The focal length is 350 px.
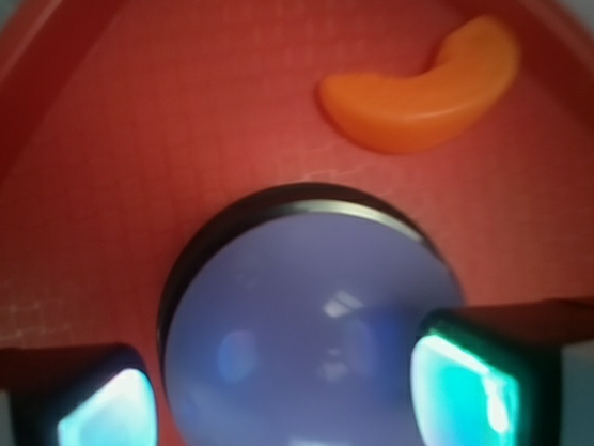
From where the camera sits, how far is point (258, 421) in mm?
70

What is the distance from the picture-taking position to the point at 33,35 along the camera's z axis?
0.277ft

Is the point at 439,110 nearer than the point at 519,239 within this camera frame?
Yes

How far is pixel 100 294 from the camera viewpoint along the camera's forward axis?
0.100 m

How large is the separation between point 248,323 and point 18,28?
9.5 cm

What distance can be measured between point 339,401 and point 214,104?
8.5cm

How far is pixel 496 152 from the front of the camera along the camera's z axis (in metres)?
0.110

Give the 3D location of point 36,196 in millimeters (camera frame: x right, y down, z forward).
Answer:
(-77, -8, 98)

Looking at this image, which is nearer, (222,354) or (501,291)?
(222,354)

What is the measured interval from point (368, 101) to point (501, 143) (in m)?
0.049

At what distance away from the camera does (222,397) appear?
7.0cm

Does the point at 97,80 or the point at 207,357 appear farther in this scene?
the point at 97,80

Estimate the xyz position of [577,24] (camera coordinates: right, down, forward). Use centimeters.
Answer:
(8.4, -6.0, 9.8)

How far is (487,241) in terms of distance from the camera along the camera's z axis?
0.109 m

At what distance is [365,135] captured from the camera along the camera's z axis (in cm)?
9.9

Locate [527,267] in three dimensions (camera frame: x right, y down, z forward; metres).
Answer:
(0.074, 0.014, 0.110)

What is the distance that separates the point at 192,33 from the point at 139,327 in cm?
8.8

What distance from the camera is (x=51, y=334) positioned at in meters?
0.098

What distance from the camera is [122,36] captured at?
10.0 centimetres

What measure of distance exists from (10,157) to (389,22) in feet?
0.393
